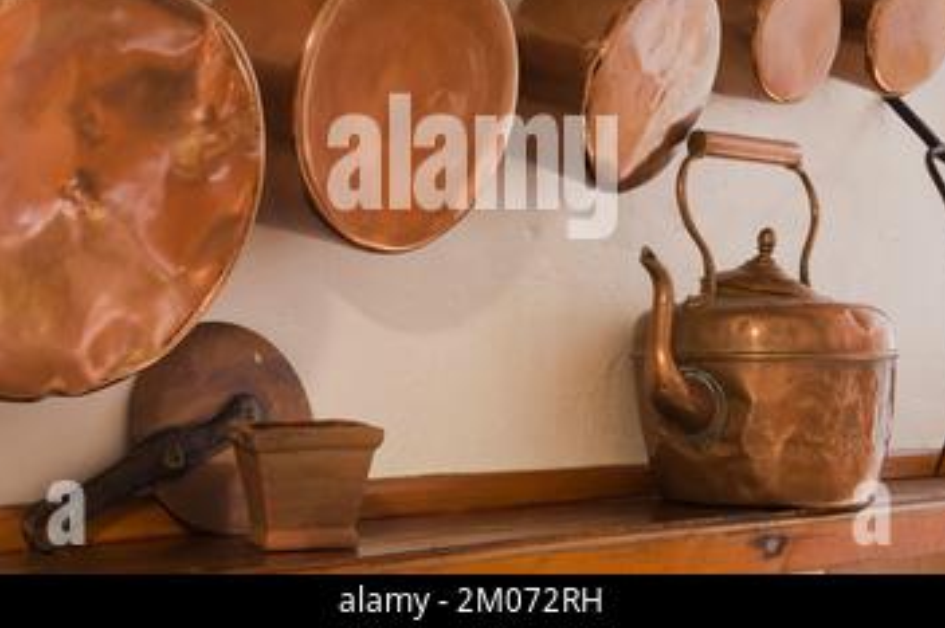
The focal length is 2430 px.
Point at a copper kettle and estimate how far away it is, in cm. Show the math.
Pixel: (763, 374)
Edges: (710, 135), (790, 505)
Size in the image = sqrt((790 - 710)^2 + (505 - 135)^2) = 379 px
Real size ≈ 28.6 cm
Depth = focal length * real size / size in the image = 2430 * 28.6 / 379 = 183.4 cm
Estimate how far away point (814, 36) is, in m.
2.04
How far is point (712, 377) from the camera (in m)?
1.84
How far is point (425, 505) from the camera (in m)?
1.80
